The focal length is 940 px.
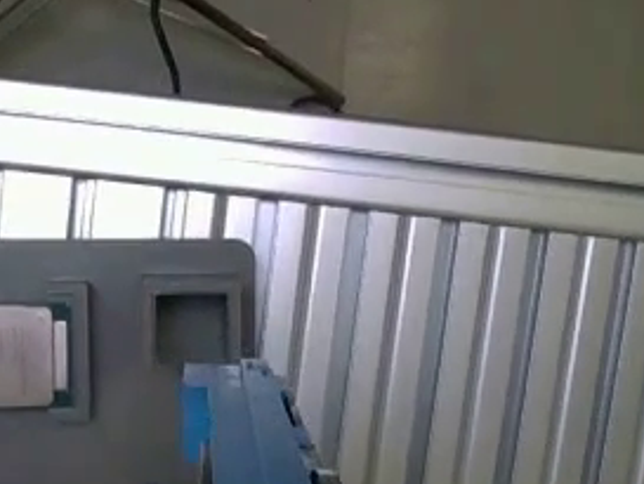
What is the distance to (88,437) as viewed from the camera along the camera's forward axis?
1.244ft

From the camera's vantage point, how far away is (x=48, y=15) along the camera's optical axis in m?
1.104

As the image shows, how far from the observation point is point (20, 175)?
1.273 feet

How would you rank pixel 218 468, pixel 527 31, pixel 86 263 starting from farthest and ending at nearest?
1. pixel 527 31
2. pixel 86 263
3. pixel 218 468

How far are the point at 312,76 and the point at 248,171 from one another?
786mm

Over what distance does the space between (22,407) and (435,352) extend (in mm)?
181

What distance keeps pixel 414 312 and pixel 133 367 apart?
0.411 feet

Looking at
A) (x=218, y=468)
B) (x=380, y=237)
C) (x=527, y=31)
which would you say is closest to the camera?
(x=218, y=468)

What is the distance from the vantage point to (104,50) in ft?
3.678

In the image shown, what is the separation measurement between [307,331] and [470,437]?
0.290 feet

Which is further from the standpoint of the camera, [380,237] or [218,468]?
[380,237]

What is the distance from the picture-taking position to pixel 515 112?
1.263m

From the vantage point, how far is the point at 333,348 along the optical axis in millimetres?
413

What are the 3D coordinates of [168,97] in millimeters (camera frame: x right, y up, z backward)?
(-66, 61, -399)

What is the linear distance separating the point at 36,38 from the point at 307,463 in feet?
3.378

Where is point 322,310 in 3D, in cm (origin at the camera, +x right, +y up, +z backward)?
(-0.1, -3.0, -41.1)

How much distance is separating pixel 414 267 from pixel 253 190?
0.078m

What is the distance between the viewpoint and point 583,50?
1.281m

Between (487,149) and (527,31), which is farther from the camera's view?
(527,31)

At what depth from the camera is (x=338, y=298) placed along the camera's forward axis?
414mm

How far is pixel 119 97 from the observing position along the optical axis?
1.295 feet

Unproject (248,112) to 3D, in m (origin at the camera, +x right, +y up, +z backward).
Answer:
(-0.032, 0.055, -0.405)
